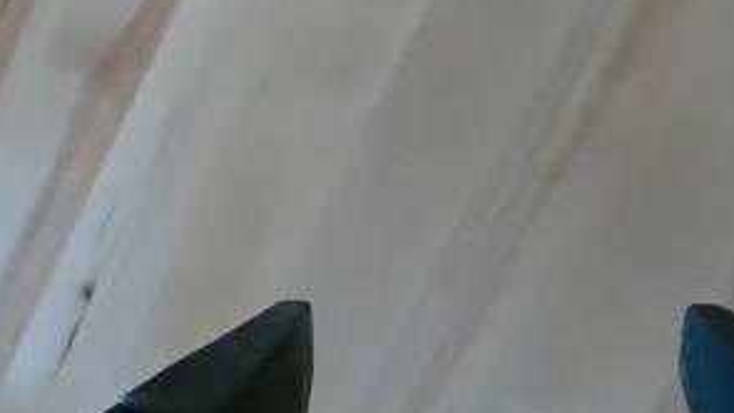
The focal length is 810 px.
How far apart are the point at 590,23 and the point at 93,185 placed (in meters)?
0.193

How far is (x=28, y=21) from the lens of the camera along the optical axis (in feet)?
1.049

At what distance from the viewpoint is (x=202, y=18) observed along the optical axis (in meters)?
0.295

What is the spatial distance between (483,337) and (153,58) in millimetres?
157

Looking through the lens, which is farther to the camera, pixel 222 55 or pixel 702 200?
pixel 222 55

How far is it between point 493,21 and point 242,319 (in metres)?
0.140

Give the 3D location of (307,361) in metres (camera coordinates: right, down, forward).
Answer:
(-0.007, 0.019, 0.102)

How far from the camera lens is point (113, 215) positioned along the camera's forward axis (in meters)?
0.314

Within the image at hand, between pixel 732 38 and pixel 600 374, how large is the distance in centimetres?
11.6

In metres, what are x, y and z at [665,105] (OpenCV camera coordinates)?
(0.094, -0.032, 0.246)

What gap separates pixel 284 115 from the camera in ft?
0.944

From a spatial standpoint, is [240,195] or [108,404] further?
[108,404]

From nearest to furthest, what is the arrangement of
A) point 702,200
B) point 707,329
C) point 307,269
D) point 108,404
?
point 707,329 → point 702,200 → point 307,269 → point 108,404

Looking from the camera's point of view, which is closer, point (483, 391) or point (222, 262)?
point (483, 391)

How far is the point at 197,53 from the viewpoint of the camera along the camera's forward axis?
297mm

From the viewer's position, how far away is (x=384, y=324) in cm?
28.3

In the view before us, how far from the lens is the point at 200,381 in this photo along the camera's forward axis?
0.266 ft

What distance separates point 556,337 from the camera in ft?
0.865

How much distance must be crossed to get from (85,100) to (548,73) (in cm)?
17.4

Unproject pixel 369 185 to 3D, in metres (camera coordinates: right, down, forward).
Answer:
(0.001, -0.007, 0.280)

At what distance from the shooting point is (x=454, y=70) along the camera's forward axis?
267 mm

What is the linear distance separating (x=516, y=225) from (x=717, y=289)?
0.067 m

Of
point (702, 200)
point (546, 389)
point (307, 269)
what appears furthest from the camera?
point (307, 269)
